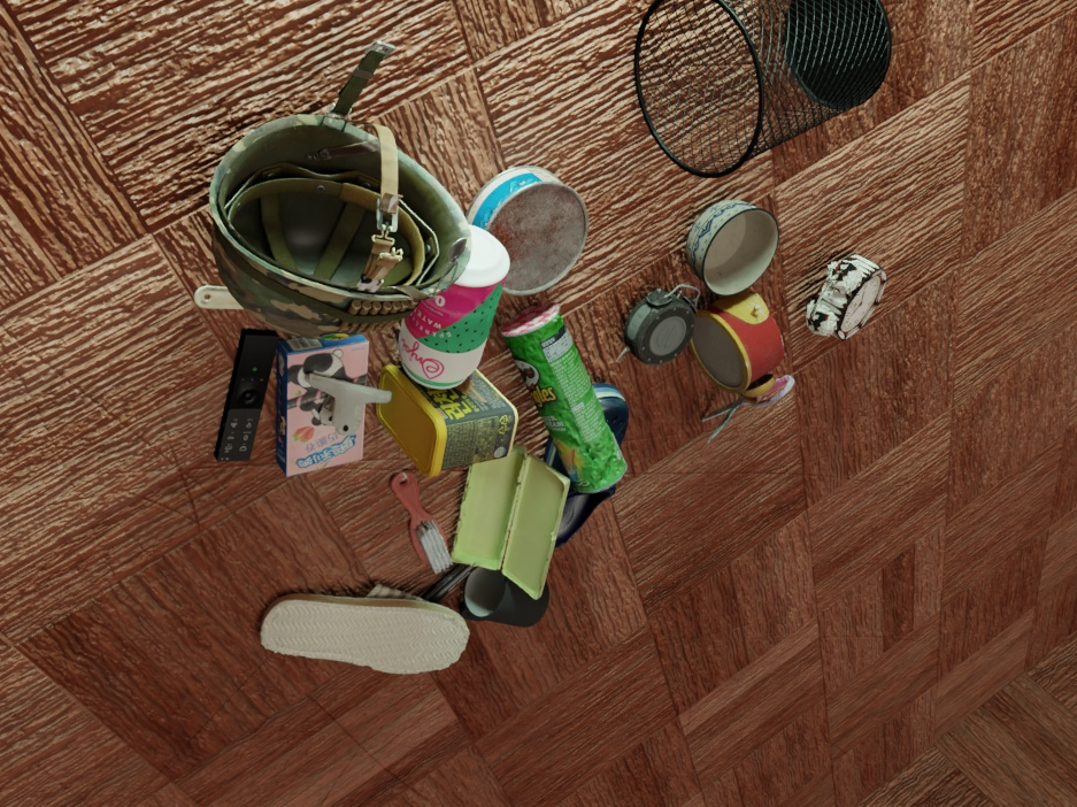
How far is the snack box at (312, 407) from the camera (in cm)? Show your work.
Endpoints: (321, 338), (321, 469)
Actual span ≈ 13.6 cm
Span in the image = 469 - 338 = 131 px
Focal length ≈ 1050 px
Depth = focal length * actual span / span in the image = 1050 * 13.6 / 131 = 109.0 cm
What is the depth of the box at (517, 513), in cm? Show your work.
Endpoints: (523, 448), (494, 570)
Actual span ≈ 15.5 cm
Span in the image = sqrt((523 - 494)^2 + (570 - 448)^2) = 125 px
Depth = focal length * actual span / span in the image = 1050 * 15.5 / 125 = 130.2 cm
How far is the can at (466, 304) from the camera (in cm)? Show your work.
Endpoints: (507, 250), (413, 381)
Actual span ≈ 16.3 cm
Span in the image = sqrt((507 - 413)^2 + (381 - 250)^2) = 161 px
Depth = focal length * actual span / span in the image = 1050 * 16.3 / 161 = 106.3 cm
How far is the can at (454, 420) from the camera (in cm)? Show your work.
Endpoints: (376, 416), (517, 416)
Actual span ≈ 15.2 cm
Span in the image = 517 - 376 = 141 px
Depth = focal length * actual span / span in the image = 1050 * 15.2 / 141 = 113.2 cm
